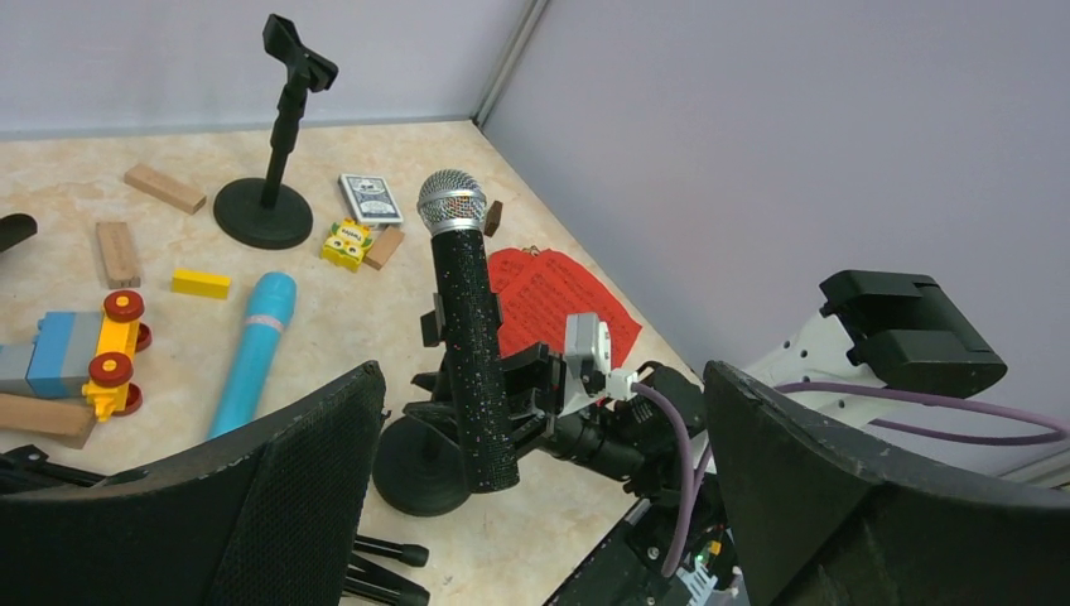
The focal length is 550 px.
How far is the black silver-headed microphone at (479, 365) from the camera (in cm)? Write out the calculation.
Real span ≈ 23.4 cm
Edge pixels: (445, 169), (501, 489)
Apparent span = √((501 - 445)² + (489 - 169)²) = 325 px
Distance = focal length · real span / apparent span = 550 · 23.4 / 325 = 39.6 cm
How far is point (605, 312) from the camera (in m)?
0.876
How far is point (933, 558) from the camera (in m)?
0.061
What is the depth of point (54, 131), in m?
0.607
